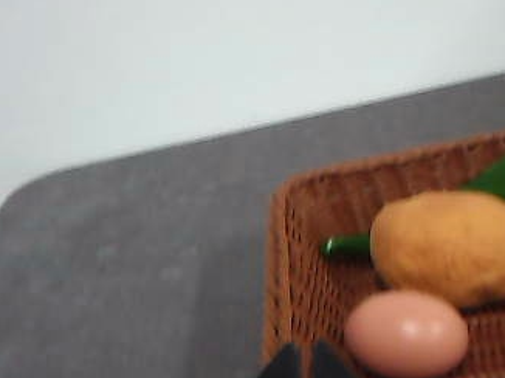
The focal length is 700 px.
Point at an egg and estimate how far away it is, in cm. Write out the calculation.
Position in the image: (409, 336)
Edges: (344, 335), (468, 335)
Size in pixels = 468 − 344 = 124 px
Physical size ≈ 5.9 cm
Distance = focal length × physical size / size in pixels = 700 × 5.9 / 124 = 33.3 cm
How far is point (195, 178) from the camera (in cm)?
66.8
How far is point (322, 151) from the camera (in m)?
0.667
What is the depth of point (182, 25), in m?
0.706
